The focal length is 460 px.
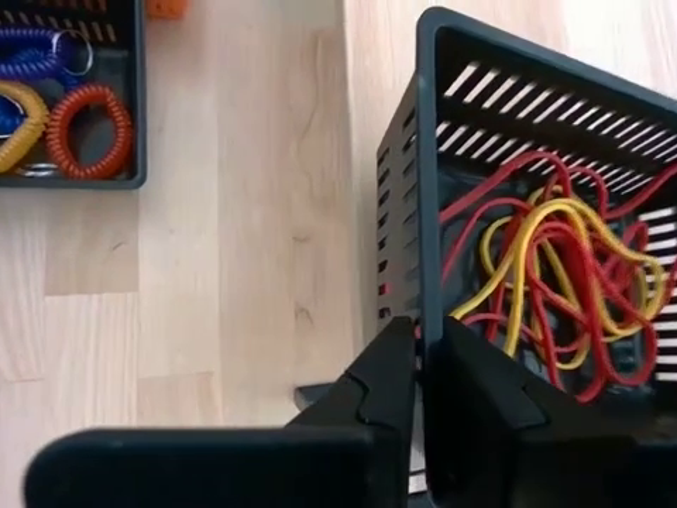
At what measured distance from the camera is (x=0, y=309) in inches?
10.52

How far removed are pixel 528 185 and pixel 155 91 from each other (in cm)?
23.9

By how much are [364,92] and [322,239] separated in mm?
152

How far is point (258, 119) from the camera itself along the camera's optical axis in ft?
1.03

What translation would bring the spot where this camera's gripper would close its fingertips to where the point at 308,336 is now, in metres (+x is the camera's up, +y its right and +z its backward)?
(-0.036, -0.040, -0.201)

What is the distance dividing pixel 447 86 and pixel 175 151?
0.21 metres

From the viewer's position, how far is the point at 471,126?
156 millimetres

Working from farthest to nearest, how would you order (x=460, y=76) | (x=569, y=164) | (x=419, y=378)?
(x=569, y=164) → (x=460, y=76) → (x=419, y=378)

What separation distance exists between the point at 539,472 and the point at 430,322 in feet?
0.15

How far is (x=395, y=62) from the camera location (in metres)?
0.18

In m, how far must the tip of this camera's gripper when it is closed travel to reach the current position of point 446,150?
0.09

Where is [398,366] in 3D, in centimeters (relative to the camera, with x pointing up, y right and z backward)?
(-1.9, 1.0, -7.7)

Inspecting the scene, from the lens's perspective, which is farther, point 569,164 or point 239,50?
point 239,50

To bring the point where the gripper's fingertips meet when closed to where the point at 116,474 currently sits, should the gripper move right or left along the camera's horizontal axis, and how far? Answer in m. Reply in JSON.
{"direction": "left", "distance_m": 0.038}

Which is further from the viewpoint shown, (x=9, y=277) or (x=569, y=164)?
(x=9, y=277)

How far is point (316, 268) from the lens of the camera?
315 millimetres

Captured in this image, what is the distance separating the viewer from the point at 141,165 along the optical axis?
26.6 centimetres

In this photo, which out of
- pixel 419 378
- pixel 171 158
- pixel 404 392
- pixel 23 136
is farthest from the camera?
pixel 171 158

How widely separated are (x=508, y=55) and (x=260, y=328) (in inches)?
8.93

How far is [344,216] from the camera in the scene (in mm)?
323

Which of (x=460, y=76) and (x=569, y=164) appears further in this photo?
(x=569, y=164)

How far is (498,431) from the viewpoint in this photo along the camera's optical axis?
6.2 cm

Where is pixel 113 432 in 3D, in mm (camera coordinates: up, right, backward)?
(-14, -17, -37)

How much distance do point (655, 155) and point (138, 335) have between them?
0.928 feet

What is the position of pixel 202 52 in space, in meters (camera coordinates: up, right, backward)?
(0.133, -0.089, -0.310)

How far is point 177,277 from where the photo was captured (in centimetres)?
29.2

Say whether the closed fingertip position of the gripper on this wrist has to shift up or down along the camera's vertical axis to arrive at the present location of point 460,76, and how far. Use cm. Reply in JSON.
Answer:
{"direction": "up", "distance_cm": 7.5}
